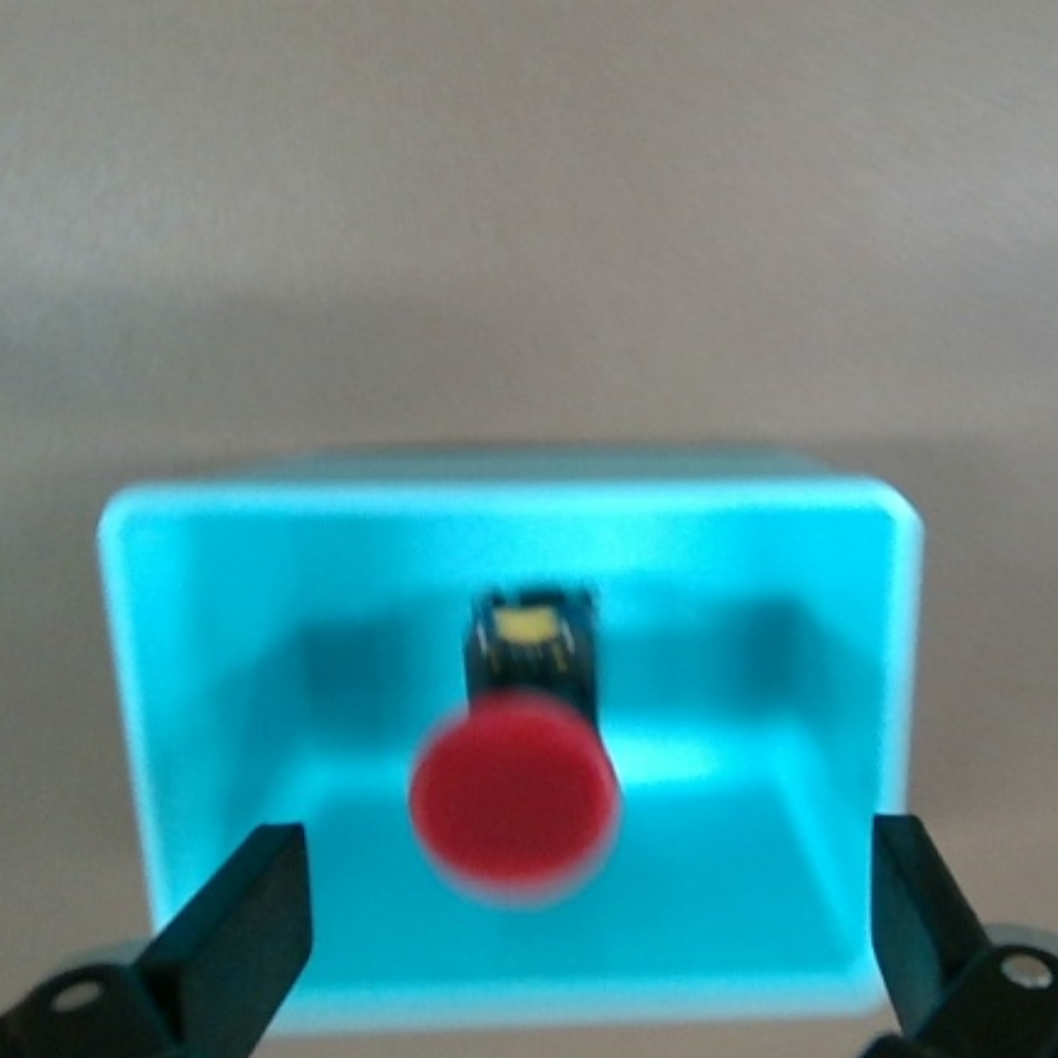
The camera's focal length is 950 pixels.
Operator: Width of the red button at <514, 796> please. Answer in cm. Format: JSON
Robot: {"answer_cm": 3.6}
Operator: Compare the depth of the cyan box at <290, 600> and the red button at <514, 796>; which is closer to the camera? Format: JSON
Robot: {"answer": "red button"}
